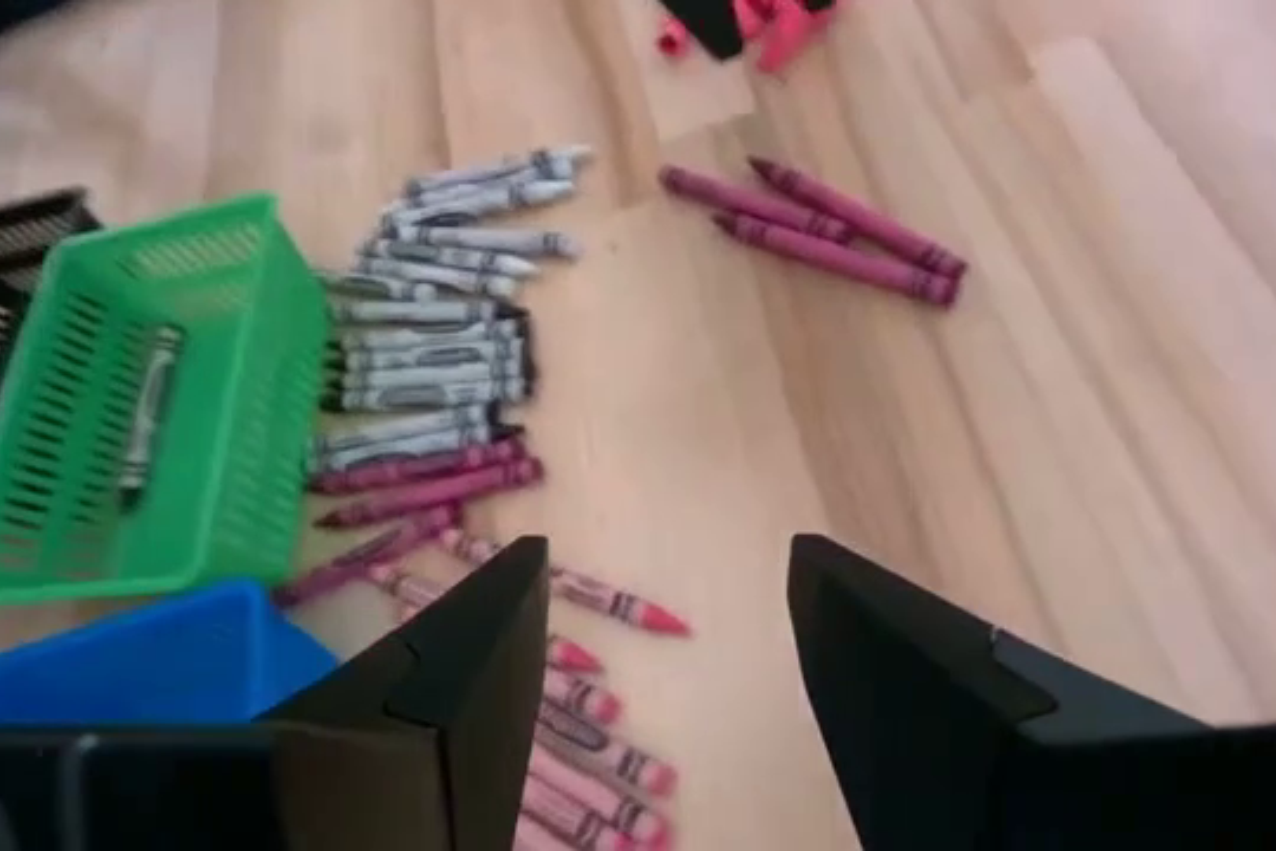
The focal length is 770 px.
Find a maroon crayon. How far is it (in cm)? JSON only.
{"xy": [691, 185], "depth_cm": 29.7}
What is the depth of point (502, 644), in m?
0.074
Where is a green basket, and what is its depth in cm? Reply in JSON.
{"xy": [202, 270], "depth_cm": 32.4}
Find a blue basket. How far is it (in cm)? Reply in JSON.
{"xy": [202, 658], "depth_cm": 25.2}
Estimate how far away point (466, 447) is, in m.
0.281
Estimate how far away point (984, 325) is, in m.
0.248
